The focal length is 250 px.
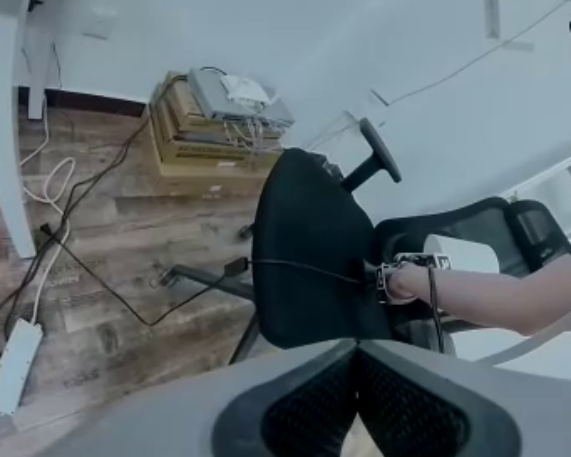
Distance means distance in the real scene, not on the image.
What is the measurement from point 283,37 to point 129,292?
1.045 m

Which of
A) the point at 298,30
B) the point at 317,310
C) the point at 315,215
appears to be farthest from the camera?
the point at 298,30

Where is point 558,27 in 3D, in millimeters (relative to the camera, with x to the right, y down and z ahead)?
(1451, -1172, 639)

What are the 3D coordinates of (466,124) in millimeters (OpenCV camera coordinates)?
(991, -597, 1118)

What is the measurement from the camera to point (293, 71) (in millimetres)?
1033

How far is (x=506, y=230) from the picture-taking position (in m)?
0.691

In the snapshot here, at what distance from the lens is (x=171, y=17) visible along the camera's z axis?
665mm

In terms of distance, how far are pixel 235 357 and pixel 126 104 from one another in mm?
999

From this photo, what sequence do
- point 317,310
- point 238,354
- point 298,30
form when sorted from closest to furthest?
point 317,310
point 238,354
point 298,30

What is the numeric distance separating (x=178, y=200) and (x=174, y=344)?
1.723 feet

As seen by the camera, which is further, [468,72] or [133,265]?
[468,72]

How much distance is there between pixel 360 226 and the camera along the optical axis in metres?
0.784

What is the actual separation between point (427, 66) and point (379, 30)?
0.414 m

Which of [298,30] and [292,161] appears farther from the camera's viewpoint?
[298,30]

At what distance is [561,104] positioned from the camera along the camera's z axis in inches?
29.45

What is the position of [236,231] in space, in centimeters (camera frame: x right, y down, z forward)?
(-20.9, 1.5, 111.1)

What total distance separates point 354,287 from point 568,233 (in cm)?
127.3

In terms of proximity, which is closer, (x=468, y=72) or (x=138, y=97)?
(x=138, y=97)

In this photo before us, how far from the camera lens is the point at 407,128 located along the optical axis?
1339mm

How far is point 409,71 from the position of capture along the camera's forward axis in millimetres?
1117

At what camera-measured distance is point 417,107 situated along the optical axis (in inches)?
50.13

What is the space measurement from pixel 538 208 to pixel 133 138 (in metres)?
1.554

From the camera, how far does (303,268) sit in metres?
0.534
